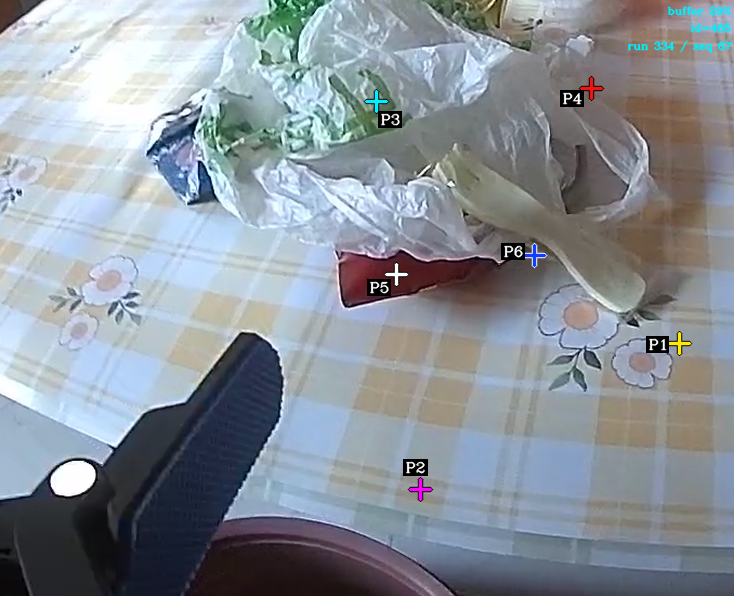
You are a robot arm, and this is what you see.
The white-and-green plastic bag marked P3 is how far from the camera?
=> 11.9 inches
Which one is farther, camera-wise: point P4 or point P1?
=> point P4
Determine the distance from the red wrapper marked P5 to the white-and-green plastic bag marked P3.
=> 3.2 inches
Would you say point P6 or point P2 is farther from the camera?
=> point P6
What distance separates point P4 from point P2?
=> 11.8 inches
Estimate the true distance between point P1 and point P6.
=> 3.5 inches
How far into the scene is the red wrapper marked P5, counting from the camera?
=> 11.9 inches
